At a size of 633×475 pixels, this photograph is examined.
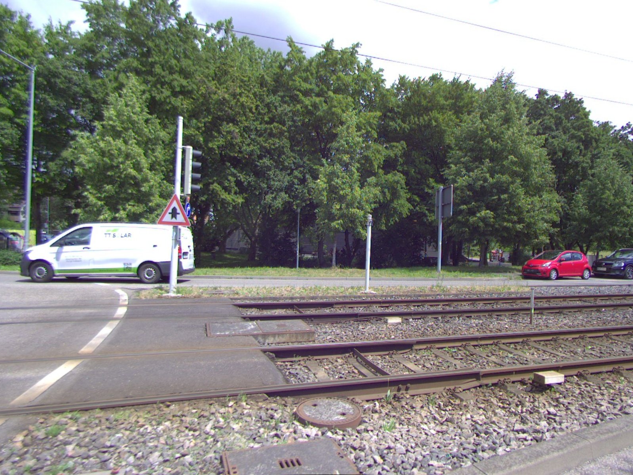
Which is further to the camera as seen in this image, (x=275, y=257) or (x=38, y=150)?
(x=275, y=257)

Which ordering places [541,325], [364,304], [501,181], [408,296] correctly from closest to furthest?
1. [541,325]
2. [364,304]
3. [408,296]
4. [501,181]

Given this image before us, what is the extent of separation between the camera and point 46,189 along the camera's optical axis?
23.7 metres

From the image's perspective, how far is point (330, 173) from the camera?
18449 mm

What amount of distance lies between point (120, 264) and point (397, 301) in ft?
28.3

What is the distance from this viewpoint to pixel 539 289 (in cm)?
1229

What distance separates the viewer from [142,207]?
18779 millimetres

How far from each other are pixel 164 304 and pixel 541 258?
18204 millimetres

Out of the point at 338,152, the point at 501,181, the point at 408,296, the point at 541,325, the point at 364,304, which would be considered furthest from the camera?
the point at 501,181

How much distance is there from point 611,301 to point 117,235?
14481mm

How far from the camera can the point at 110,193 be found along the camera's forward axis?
1740 centimetres

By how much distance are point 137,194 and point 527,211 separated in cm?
2006

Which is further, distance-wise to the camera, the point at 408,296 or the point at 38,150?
the point at 38,150

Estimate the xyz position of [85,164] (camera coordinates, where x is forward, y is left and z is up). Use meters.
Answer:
(17.24, 9.94, 3.01)

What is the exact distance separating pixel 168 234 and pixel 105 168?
6.96 meters

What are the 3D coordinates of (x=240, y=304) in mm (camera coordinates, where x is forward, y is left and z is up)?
(8581, 1647, -1411)

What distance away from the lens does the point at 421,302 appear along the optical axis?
9.89 meters

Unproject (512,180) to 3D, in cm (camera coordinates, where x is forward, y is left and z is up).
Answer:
(1992, -1024, 285)

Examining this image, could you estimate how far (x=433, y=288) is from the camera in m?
11.2

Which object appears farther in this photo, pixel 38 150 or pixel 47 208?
pixel 47 208

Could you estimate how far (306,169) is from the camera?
78.8 ft

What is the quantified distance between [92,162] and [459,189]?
58.6 feet

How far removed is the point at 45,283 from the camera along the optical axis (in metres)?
10.5
